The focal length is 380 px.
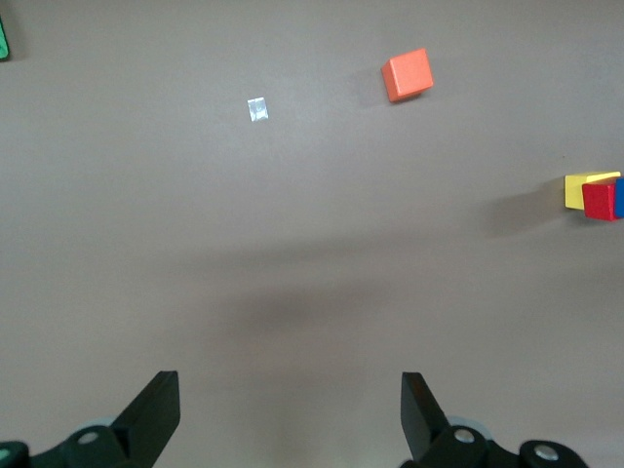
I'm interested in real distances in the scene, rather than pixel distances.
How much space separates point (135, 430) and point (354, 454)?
2.081 feet

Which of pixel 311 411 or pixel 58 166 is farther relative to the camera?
pixel 311 411

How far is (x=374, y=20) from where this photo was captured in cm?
52.3

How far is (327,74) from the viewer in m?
0.53

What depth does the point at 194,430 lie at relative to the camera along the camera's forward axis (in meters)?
0.63

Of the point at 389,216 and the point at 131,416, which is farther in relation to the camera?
the point at 389,216

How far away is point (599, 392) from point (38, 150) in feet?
3.20

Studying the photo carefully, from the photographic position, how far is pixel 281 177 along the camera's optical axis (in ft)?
1.82

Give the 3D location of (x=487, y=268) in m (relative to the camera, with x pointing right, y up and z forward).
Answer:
(0.274, -0.048, 0.599)

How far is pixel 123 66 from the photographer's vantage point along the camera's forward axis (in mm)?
517

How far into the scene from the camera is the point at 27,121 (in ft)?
1.72

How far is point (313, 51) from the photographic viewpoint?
1.728 feet

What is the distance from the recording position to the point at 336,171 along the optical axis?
0.56 meters

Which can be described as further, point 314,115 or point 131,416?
point 314,115

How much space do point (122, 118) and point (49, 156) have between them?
11.9 cm

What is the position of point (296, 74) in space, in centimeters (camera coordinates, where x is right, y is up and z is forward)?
(-2.6, 23.1, 53.1)

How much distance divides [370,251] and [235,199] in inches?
8.58
